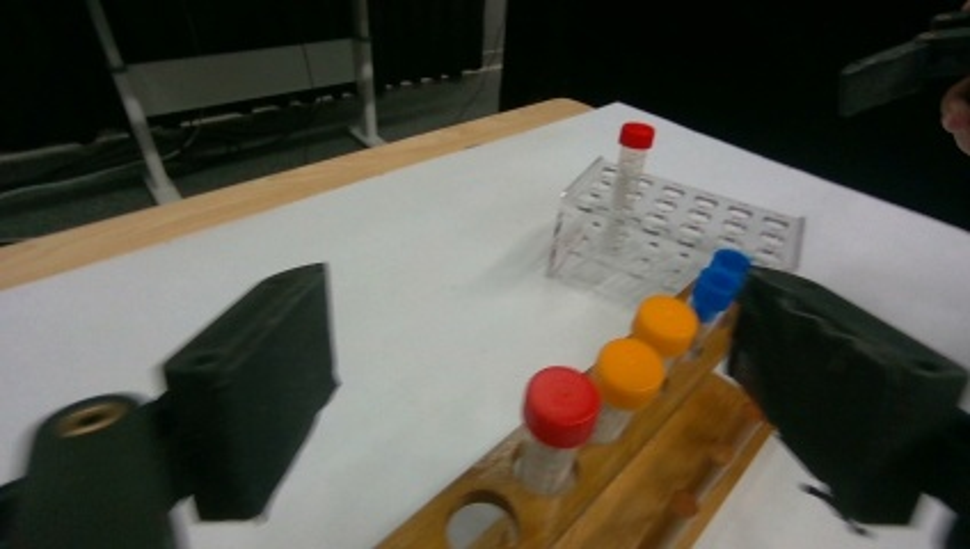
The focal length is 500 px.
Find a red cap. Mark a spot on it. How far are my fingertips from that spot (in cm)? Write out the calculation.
Where the fingertips would meet: at (527, 308), depth ≈ 11.4 cm
Red cap: at (561, 415), depth ≈ 13.1 cm
Ahead = object depth - fingertip depth = 13.1 - 11.4 = 1.7 cm
Right of the fingertips ≈ 1.1 cm
Down from the fingertips ≈ 2.9 cm
Distance = sqrt(ahead^2 + right^2 + down^2) = sqrt(1.7^2 + 1.1^2 + 2.9^2) = 3.5 cm
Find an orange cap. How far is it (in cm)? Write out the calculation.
Position in the image: (664, 321)
Edge pixels: (639, 311), (693, 338)
Apparent size = sqrt((693 - 639)^2 + (338 - 311)^2) = 60 px
Real size ≈ 2.0 cm
Depth = focal length * real size / apparent size = 500 * 2.0 / 60 = 16.7 cm
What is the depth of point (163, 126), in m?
1.912
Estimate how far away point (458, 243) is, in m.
0.419
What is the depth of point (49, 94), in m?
1.681
